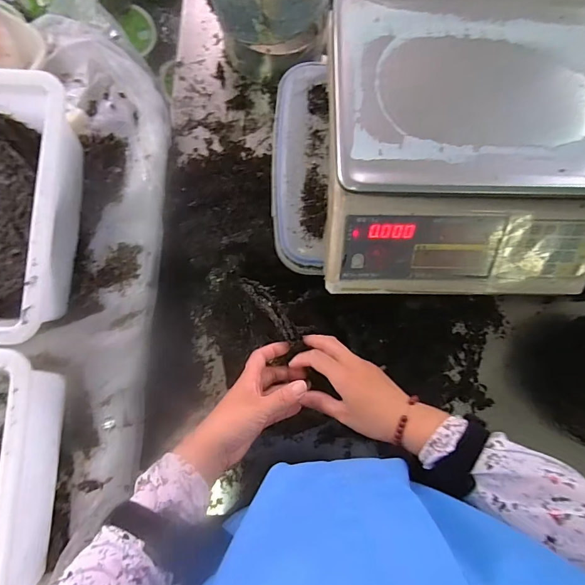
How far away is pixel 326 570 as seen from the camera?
8.38 inches

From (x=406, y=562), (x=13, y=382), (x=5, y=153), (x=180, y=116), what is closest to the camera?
(x=406, y=562)

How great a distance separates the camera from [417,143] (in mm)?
402

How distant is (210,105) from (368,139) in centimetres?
43.3

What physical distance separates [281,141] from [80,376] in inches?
15.75

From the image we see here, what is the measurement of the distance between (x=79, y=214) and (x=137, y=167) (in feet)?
0.312

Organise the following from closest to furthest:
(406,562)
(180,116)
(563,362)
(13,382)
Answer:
(406,562)
(13,382)
(563,362)
(180,116)

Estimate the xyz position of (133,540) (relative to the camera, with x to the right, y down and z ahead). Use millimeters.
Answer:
(-125, 195, 306)

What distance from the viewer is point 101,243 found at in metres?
0.493

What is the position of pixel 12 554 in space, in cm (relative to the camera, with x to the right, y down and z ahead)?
(-24.4, 22.8, 33.8)

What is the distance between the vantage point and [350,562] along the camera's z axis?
0.213 meters

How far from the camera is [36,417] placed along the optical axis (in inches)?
14.60

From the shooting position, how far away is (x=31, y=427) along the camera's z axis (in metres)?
0.361

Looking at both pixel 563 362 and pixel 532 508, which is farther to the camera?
pixel 563 362

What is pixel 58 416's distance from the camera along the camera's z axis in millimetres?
439

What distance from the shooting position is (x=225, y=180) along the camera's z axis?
0.690 metres

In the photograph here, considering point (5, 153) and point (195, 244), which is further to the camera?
point (195, 244)

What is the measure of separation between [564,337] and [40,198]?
0.730 metres

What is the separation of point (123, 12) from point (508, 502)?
1.615 metres

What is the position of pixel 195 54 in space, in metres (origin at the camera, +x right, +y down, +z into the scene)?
(-0.180, -0.444, 0.729)

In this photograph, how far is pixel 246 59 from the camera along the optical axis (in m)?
0.718

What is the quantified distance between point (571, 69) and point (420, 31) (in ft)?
0.542
